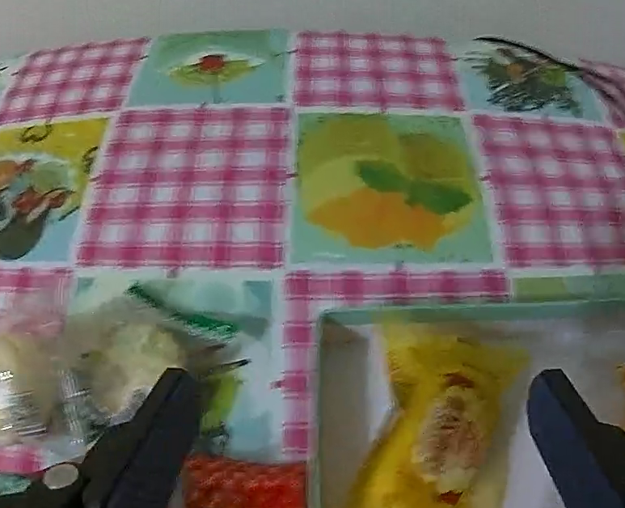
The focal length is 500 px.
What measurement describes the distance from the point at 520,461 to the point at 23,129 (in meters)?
0.39

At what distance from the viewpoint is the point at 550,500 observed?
0.20 m

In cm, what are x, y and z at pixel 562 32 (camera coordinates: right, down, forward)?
(21.9, -19.8, 37.0)

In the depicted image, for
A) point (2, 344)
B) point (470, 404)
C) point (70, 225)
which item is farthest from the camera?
point (70, 225)

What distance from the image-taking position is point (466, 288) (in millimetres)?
260

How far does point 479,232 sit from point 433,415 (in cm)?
13.6

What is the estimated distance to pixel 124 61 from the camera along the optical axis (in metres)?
0.36

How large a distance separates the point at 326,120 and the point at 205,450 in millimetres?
216

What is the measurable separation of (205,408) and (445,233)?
161 mm

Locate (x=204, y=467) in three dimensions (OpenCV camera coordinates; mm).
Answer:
(-49, 94, 203)

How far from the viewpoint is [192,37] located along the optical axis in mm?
374

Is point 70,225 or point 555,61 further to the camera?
point 555,61

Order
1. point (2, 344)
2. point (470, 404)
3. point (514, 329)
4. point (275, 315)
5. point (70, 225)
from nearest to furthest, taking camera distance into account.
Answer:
point (470, 404) → point (2, 344) → point (514, 329) → point (275, 315) → point (70, 225)

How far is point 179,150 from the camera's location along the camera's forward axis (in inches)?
12.13

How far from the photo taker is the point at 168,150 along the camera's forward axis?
1.013 ft

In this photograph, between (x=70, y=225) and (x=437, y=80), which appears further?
(x=437, y=80)

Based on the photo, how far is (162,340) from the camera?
0.22 meters

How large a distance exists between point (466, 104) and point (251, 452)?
0.27 m

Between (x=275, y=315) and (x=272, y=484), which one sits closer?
(x=272, y=484)

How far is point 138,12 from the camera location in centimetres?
36.1

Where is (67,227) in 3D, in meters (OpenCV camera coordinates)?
(-0.151, -0.015, 0.279)

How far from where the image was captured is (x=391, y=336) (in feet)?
0.71

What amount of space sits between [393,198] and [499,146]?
90 mm
